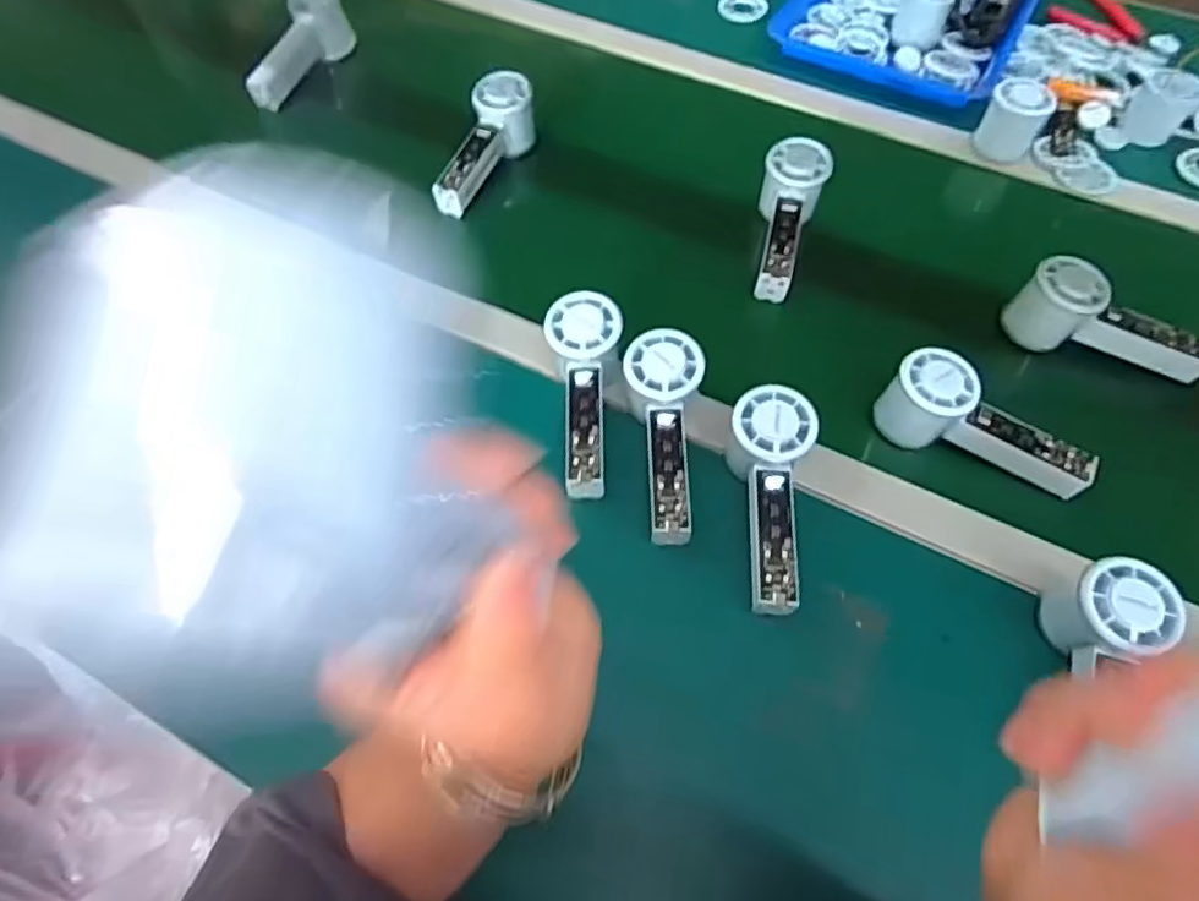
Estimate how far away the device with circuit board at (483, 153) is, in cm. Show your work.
Edge pixels: (517, 72), (457, 219)
Actual size ≈ 15.9 cm
Size in pixels = √((517 − 457)² + (219 − 72)²) = 159 px
Focal length ≈ 710 px
Distance = focal length × actual size ÷ size in pixels = 710 × 15.9 ÷ 159 = 71.0 cm
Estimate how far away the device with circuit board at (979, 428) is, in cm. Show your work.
Edge pixels: (876, 398), (1098, 470)
Actual size ≈ 17.3 cm
Size in pixels = √((1098 − 876)² + (470 − 398)²) = 233 px
Distance = focal length × actual size ÷ size in pixels = 710 × 17.3 ÷ 233 = 52.7 cm
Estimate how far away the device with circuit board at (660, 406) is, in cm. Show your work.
Edge pixels: (663, 327), (663, 545)
Actual size ≈ 16.1 cm
Size in pixels = 545 − 327 = 218 px
Distance = focal length × actual size ÷ size in pixels = 710 × 16.1 ÷ 218 = 52.4 cm
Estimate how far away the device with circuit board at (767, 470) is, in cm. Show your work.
Edge pixels: (781, 385), (755, 613)
Actual size ≈ 16.2 cm
Size in pixels = √((781 − 755)² + (613 − 385)²) = 229 px
Distance = focal length × actual size ÷ size in pixels = 710 × 16.2 ÷ 229 = 50.2 cm
